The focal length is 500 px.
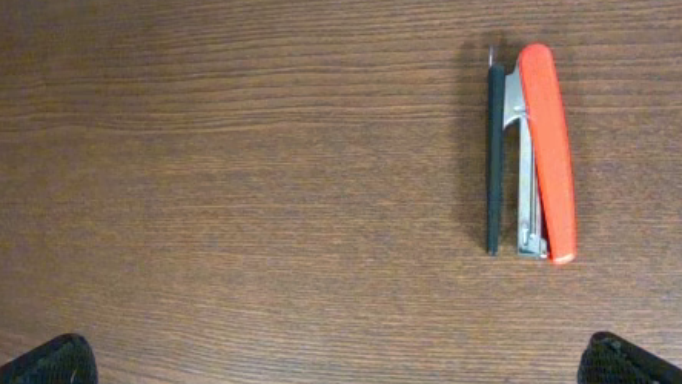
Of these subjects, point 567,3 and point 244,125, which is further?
point 244,125

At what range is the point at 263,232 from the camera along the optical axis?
281 millimetres

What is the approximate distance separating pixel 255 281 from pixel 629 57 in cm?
22.7

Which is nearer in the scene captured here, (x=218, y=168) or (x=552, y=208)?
(x=552, y=208)

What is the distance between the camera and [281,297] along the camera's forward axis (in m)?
0.276

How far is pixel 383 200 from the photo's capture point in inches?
10.54

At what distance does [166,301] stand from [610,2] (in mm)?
290

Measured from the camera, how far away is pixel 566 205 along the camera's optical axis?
0.228 meters

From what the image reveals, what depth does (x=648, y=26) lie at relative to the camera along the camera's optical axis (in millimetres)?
244

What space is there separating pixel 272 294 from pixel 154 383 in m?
0.089

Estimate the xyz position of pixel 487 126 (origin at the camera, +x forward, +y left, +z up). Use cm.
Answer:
(24.4, -7.2, 3.2)

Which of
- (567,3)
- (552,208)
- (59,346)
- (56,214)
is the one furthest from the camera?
(56,214)

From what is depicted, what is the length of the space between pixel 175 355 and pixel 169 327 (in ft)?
0.053

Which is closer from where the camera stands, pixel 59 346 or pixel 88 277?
pixel 59 346

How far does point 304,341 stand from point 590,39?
21.7cm

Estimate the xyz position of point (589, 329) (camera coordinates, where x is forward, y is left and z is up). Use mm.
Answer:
(241, -120, -66)

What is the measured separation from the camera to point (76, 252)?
0.307 metres

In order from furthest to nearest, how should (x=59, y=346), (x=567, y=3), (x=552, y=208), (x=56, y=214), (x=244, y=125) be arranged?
(x=56, y=214) → (x=244, y=125) → (x=567, y=3) → (x=552, y=208) → (x=59, y=346)

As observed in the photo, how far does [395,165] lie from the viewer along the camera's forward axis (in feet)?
0.878

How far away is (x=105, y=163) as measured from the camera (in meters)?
0.307

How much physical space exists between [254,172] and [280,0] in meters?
0.102

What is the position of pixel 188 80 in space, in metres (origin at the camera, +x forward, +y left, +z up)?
(0.299, 0.092, 0.067)

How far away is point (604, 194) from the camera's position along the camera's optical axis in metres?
0.244
